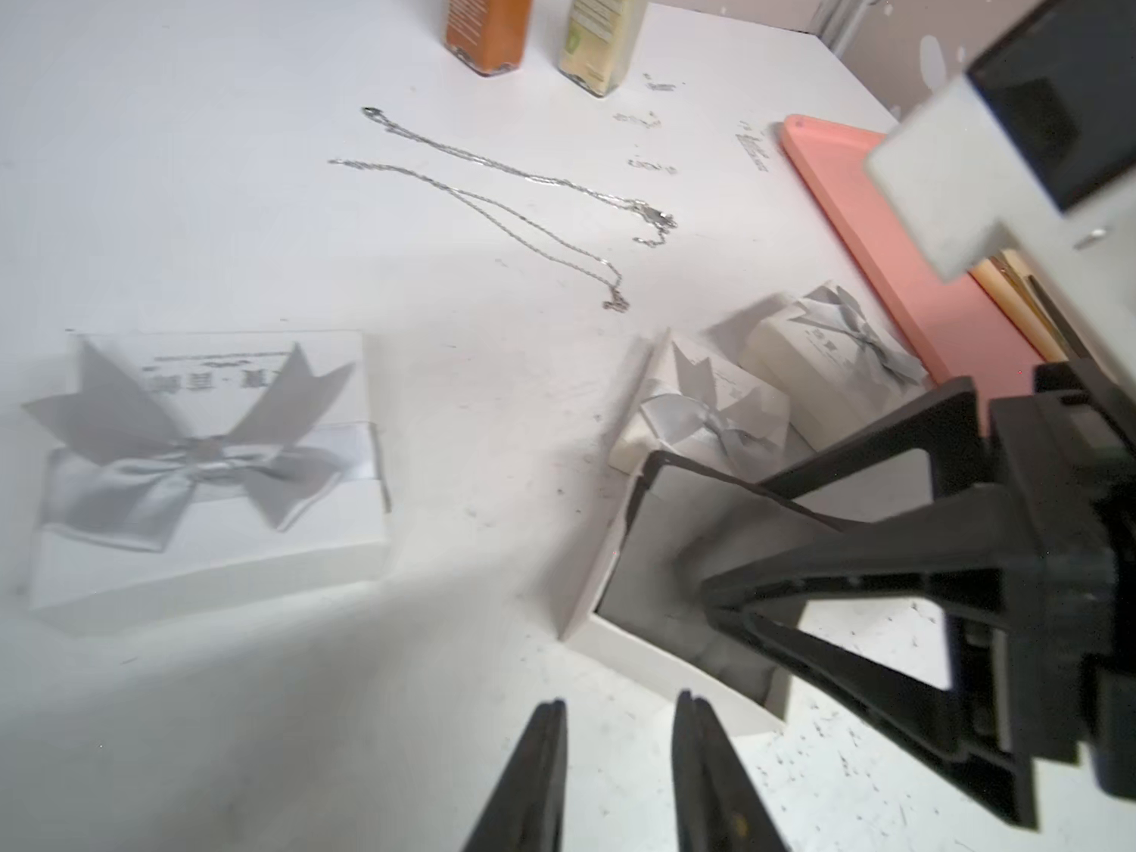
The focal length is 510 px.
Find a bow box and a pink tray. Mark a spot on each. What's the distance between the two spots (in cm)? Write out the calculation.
Bow box: pixel (210, 486), depth ≈ 13.2 cm
Pink tray: pixel (912, 293), depth ≈ 38.9 cm
Difference across the image ≈ 34.9 cm
Depth difference = 38.9 − 13.2 = 25.7 cm
Total distance = √(difference across the image² + depth difference²) = √(34.9² + 25.7²) = 43.3 cm
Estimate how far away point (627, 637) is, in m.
0.158
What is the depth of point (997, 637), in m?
0.095
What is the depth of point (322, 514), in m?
0.140
